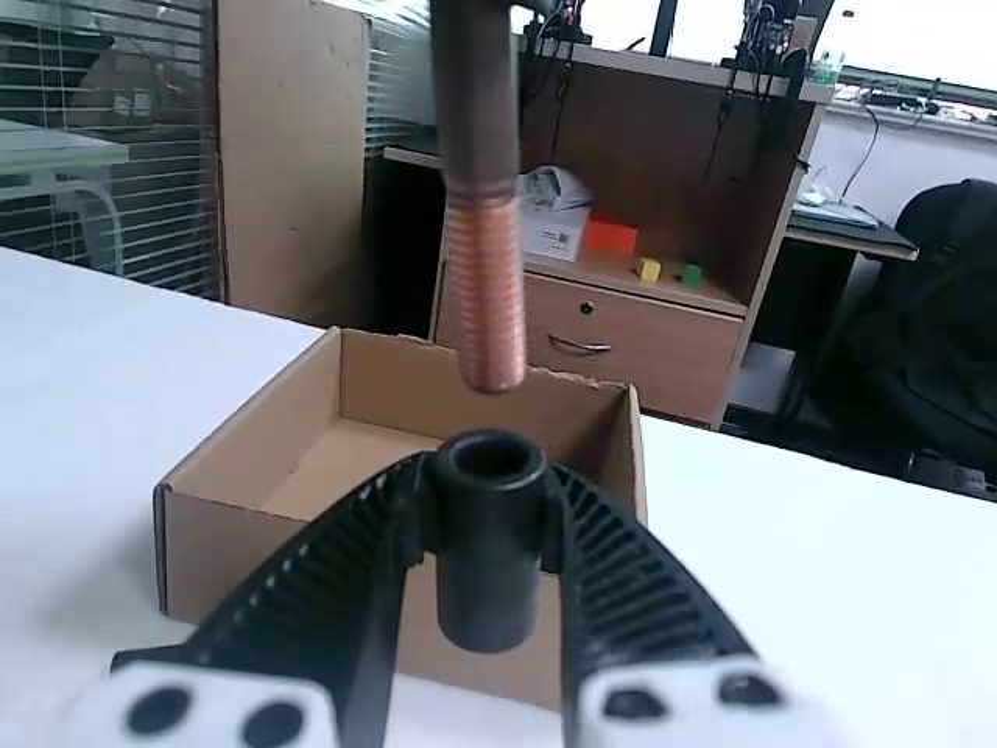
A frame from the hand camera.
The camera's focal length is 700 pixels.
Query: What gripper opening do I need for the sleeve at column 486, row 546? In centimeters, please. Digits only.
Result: 1.8
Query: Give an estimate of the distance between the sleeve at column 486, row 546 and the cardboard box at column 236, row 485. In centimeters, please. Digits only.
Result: 16.3
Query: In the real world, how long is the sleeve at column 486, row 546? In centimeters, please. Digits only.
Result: 4.1
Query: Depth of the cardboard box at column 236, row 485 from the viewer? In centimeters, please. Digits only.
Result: 25.2
